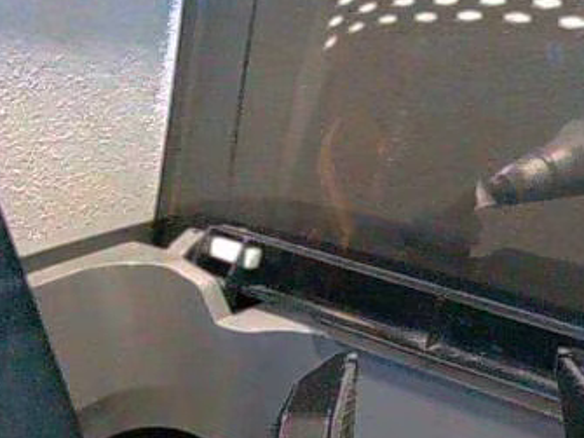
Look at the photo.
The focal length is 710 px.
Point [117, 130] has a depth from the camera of 21.6 inches.
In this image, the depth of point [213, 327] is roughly 13.3 inches.
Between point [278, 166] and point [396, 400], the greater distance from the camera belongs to point [278, 166].
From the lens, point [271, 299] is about 13.7 inches away.
